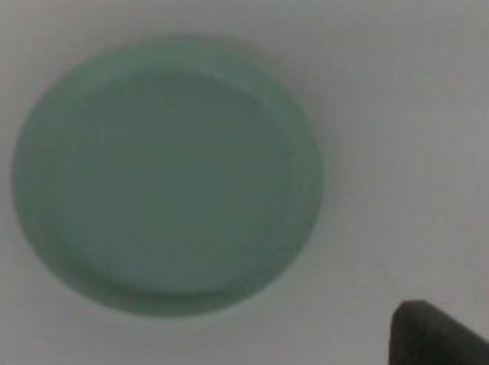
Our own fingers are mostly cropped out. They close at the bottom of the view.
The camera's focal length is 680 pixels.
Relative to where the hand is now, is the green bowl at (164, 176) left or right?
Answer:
Left.
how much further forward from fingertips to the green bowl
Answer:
0.290 meters.
